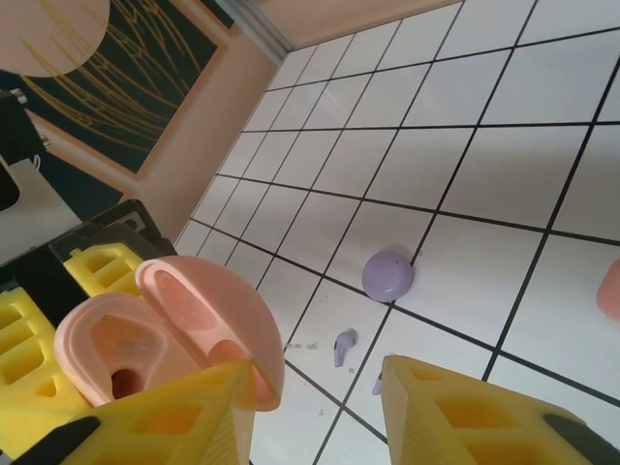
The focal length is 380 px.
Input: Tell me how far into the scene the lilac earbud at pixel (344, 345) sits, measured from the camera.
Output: approx. 14.3 inches
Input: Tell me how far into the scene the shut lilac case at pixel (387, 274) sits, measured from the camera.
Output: approx. 13.7 inches
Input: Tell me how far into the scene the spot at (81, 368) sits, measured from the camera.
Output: approx. 3.3 inches
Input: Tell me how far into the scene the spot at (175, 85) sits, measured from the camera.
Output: approx. 29.2 inches
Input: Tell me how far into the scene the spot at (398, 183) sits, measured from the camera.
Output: approx. 16.5 inches
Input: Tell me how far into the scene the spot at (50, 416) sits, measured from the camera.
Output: approx. 3.6 inches
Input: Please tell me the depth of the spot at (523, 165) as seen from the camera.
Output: approx. 13.0 inches
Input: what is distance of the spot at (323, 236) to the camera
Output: approx. 18.2 inches
